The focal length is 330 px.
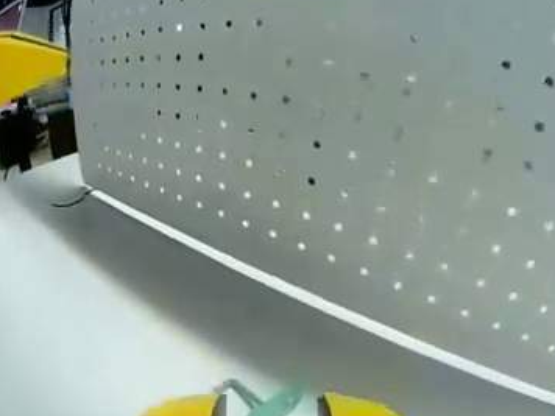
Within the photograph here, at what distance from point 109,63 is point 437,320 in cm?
38.2

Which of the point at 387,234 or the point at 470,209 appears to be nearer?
the point at 470,209

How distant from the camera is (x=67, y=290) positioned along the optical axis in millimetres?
237

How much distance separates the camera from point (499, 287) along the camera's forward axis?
0.169 metres

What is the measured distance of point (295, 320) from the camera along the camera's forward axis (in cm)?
24.1

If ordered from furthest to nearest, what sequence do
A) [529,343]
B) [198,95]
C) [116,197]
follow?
1. [116,197]
2. [198,95]
3. [529,343]

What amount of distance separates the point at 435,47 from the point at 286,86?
0.321 feet

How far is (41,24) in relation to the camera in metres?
3.987

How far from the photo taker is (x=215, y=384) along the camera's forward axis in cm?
18.2

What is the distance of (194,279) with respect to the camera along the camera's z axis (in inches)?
10.70

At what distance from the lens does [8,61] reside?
0.077 m

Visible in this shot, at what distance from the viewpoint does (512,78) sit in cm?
13.1

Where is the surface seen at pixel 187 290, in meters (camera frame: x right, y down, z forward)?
(-0.074, 0.068, 0.258)

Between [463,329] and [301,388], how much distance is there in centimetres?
12.0

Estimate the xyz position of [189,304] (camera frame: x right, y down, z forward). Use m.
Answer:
(-0.069, 0.075, 0.243)

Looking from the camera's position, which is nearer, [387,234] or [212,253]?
[387,234]

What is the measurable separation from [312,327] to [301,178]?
0.110m

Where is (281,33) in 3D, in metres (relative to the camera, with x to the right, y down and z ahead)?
(0.003, -0.114, 0.192)

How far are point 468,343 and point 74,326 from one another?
29.3 cm

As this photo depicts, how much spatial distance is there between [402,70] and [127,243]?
0.289m

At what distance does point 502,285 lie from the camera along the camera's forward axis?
0.168m

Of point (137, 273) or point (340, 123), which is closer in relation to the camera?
point (340, 123)

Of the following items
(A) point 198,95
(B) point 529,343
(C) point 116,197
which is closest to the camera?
(B) point 529,343
